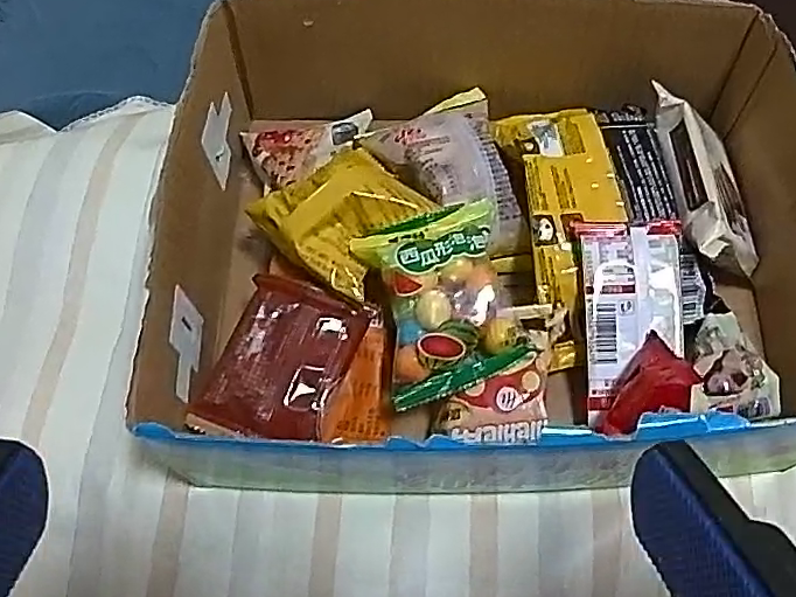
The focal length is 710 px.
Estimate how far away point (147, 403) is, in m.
0.286
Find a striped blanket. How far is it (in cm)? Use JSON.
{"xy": [1, 283], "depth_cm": 40.3}
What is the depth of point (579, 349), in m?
0.360
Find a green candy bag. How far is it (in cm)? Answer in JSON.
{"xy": [440, 300], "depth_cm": 32.5}
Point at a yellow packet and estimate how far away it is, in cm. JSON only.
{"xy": [329, 217], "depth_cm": 35.6}
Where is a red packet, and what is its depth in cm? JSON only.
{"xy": [284, 362], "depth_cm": 33.3}
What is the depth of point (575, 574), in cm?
31.3
